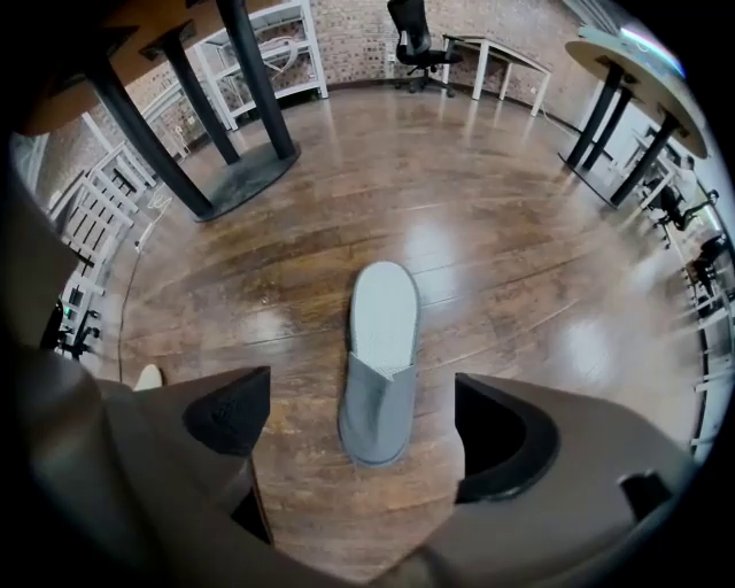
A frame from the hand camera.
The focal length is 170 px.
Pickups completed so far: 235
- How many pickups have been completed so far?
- 235 pickups
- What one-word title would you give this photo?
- Slipper
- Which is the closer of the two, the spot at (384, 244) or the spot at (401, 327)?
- the spot at (401, 327)
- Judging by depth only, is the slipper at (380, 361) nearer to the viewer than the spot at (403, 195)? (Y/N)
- Y
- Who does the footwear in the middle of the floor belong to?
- I can't tell from the photo who owns it.
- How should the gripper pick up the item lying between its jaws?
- Close the jaws gently on both sides so the soft material isn't crushed, then lift it straight up.
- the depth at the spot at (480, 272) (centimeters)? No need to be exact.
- 33 cm
